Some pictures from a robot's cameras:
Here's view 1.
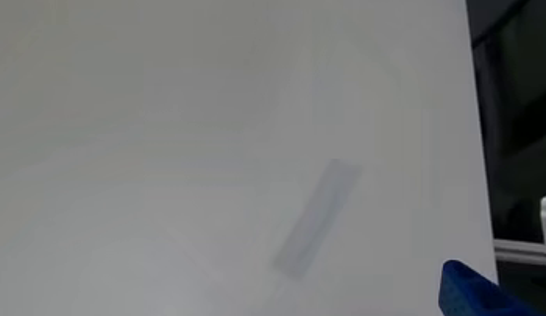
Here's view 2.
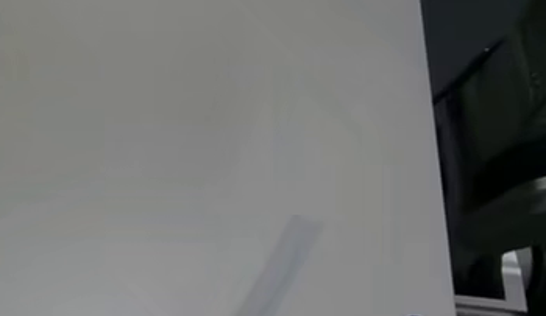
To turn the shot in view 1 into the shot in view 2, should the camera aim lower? No
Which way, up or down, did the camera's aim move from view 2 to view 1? Down
